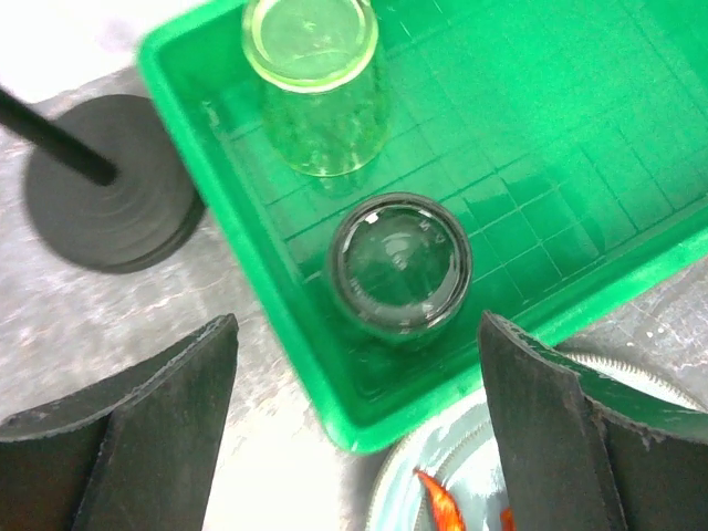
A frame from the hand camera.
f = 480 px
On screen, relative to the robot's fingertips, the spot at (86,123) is higher.
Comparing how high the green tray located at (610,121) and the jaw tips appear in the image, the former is higher.
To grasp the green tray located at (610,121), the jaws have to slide right.
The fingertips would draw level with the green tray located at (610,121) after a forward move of 7.2 in.
